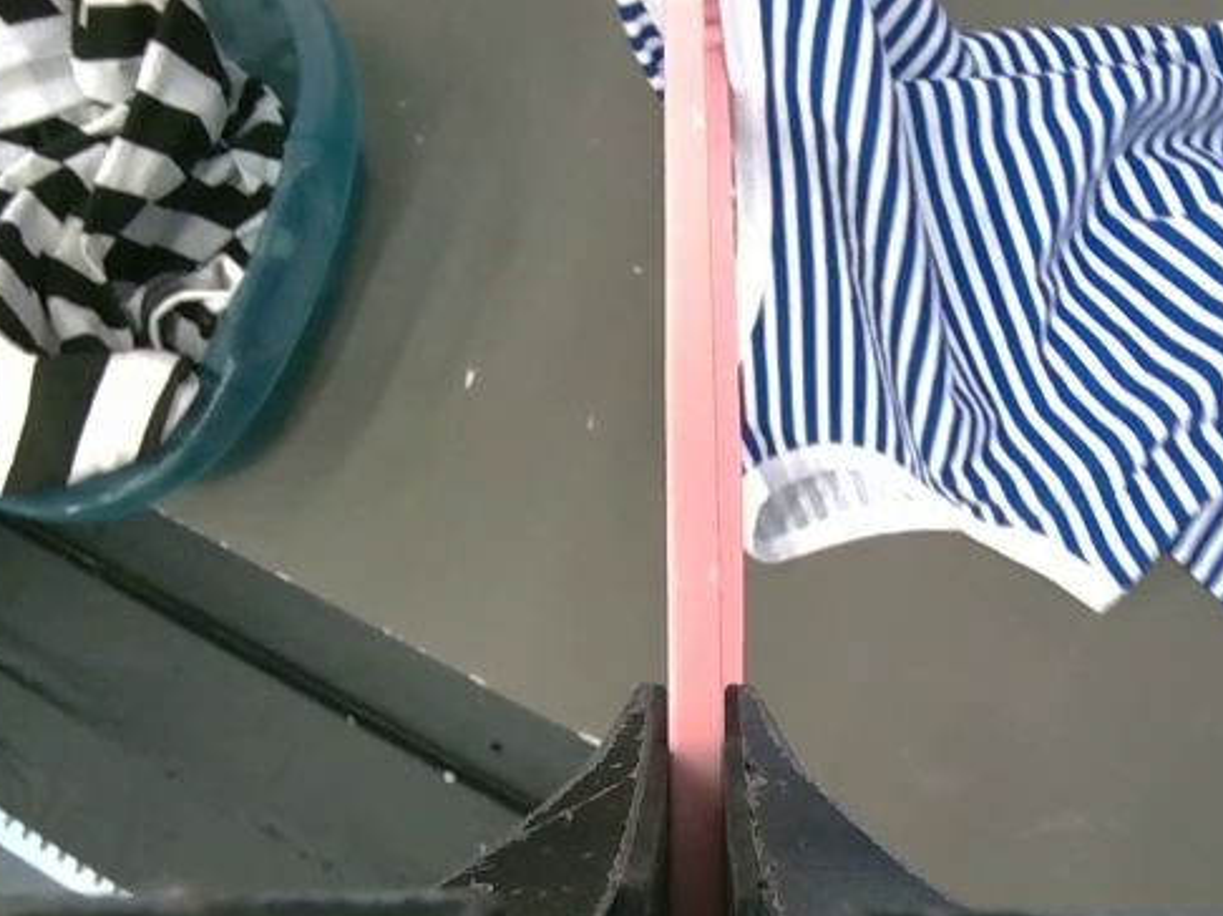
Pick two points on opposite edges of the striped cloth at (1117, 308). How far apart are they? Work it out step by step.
Physical size: about 23.2 cm
Edges: (1084, 599), (1149, 29)
Apparent size = sqrt((1149 - 1084)^2 + (599 - 29)^2) = 574 px
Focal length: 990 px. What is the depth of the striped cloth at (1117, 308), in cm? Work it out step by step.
Distance from the camera = focal length * physical size / apparent size = 990 * 23.2 / 574 = 40.0 cm
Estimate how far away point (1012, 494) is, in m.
0.38
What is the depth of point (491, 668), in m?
0.43
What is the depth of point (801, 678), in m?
0.41
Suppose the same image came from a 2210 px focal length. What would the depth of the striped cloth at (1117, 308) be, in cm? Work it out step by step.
Distance from the camera = focal length * physical size / apparent size = 2210 * 23.2 / 574 = 89.3 cm
